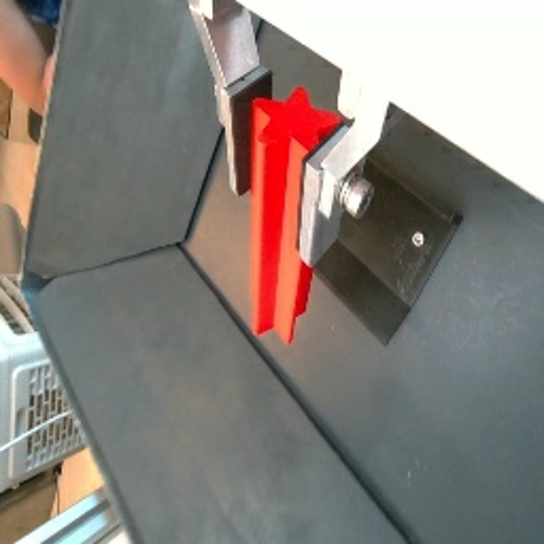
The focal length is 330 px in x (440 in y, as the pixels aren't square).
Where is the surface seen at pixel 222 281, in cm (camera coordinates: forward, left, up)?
(46.4, 6.1, -1.0)

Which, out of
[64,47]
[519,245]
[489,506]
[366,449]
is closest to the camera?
[519,245]

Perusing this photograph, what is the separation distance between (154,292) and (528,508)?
1.470 ft

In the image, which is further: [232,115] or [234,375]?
[234,375]

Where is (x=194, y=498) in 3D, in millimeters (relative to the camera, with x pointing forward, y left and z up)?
(361, 78, -186)

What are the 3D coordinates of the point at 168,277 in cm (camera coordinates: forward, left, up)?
(48.2, 14.1, -0.6)

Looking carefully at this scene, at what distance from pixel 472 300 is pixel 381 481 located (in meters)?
0.170

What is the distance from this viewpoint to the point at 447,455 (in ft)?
1.027

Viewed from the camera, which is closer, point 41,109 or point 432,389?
point 432,389

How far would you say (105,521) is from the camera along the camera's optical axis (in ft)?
1.315

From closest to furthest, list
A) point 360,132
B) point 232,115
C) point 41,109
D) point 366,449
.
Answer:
1. point 360,132
2. point 232,115
3. point 366,449
4. point 41,109

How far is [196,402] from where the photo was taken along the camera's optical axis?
40.3 centimetres

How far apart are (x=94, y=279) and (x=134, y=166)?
144 mm

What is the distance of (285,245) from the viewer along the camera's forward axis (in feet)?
0.508

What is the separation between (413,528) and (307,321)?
0.191 m

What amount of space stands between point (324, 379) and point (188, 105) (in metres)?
0.308

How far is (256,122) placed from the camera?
133mm

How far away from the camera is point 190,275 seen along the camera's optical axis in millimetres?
481

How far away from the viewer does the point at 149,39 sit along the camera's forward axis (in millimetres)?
397

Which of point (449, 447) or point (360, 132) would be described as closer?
point (360, 132)

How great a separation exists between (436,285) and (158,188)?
1.183 ft

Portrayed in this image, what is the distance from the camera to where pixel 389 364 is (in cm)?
34.0

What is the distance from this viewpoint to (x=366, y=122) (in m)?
0.099
